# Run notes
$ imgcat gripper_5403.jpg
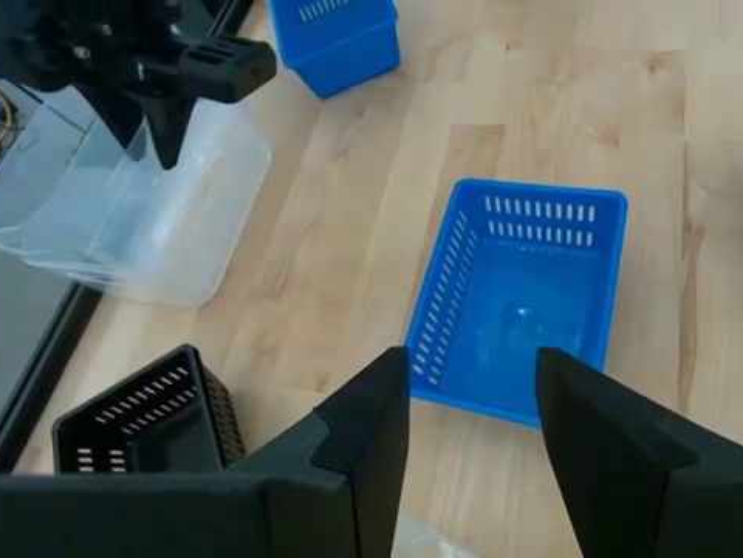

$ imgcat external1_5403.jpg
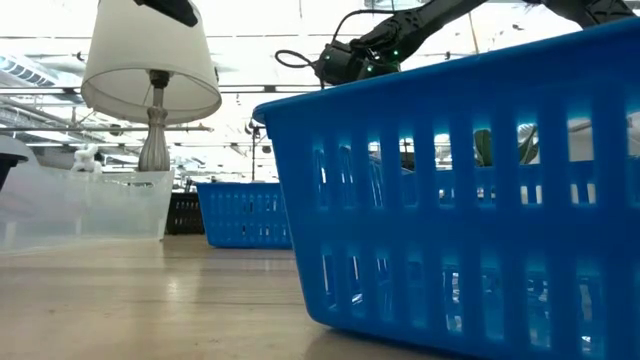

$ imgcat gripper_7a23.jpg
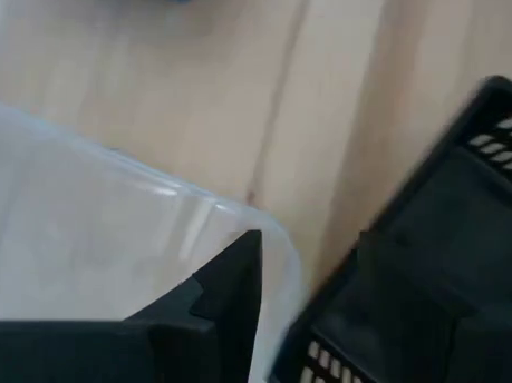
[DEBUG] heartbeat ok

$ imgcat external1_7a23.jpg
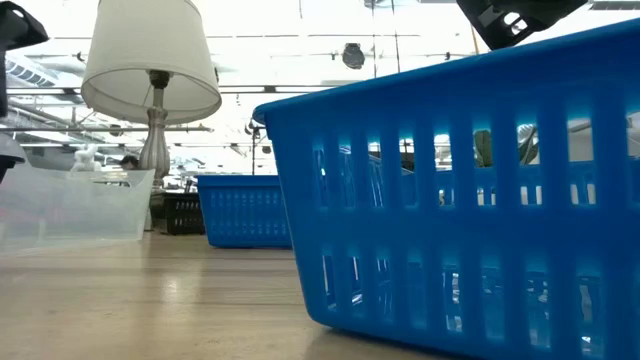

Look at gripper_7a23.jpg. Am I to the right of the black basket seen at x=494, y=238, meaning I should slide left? no
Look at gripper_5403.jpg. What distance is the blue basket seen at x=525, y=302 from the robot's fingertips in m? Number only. 0.249
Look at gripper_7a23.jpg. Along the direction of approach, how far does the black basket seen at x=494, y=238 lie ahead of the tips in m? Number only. 0.076
